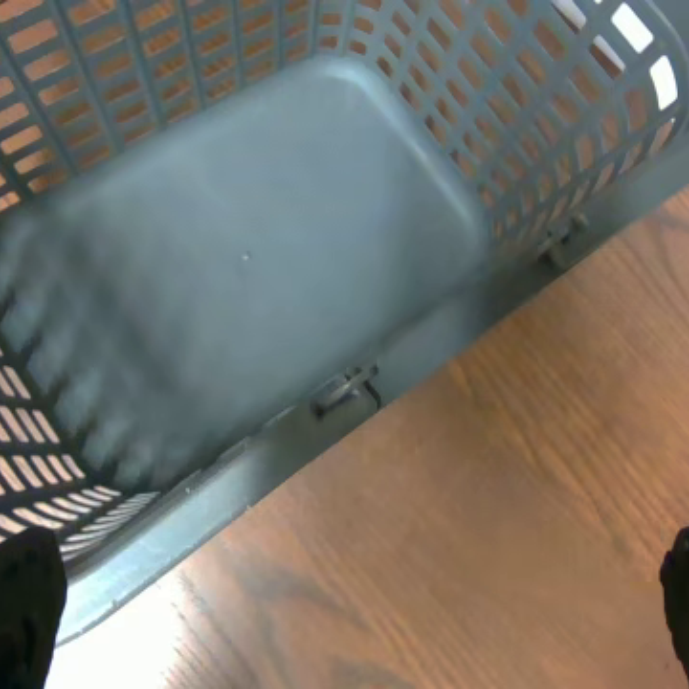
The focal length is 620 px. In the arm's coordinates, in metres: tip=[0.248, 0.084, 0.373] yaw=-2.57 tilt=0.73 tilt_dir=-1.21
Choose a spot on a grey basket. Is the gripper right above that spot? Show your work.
Grey basket: at (71, 360)
Spot straight below the gripper: (261, 516)
Error right in the picture ≈ -0.145 m
Error up in the picture ≈ 0.110 m
Picture right, in the arm's axes = (cos(yaw), sin(yaw)) = (cos(-2.57), sin(-2.57)) = (-0.841, -0.541)
Picture up, in the arm's axes = (-sin(yaw), cos(yaw)) = (0.541, -0.841)
Move = error right × picture right + error up × picture up = -0.145 × (-0.841, -0.541) + 0.110 × (0.541, -0.841) = (0.181, -0.014) m
New position = tip + move = (0.248, 0.084) + (0.181, -0.014) = (0.429, 0.070) m
Distance to move = √(0.181² + (-0.014)²) = 0.182 m
Lined up (within 0.02 m)? 0.182 ≥ 0.02, so no
